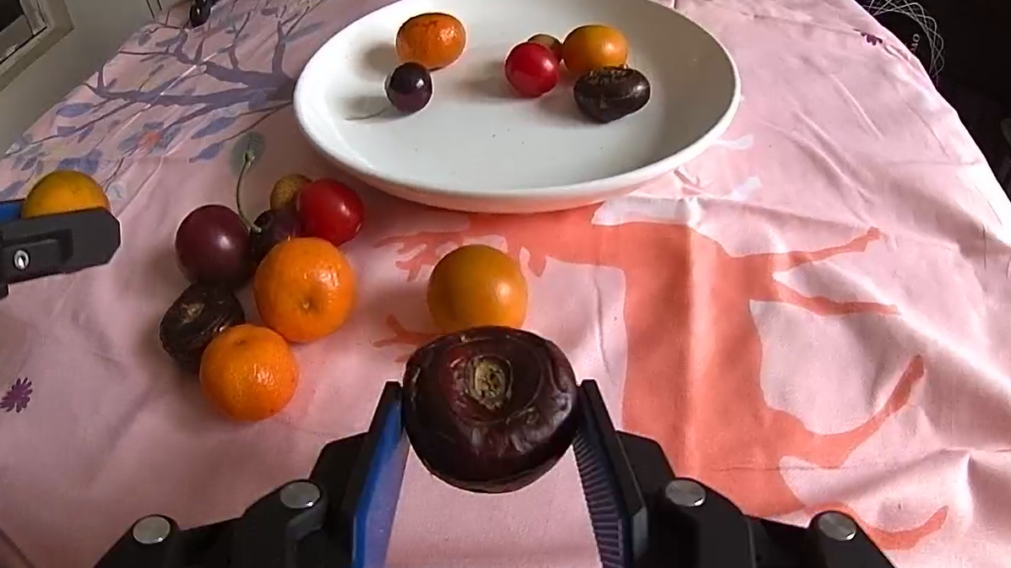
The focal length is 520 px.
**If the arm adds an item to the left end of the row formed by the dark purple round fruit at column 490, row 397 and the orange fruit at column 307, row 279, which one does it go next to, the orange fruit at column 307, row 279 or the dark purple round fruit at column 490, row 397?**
The orange fruit

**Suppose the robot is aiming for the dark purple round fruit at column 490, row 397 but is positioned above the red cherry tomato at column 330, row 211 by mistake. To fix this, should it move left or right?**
Right

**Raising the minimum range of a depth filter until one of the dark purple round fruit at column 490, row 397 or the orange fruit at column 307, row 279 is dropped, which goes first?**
The dark purple round fruit

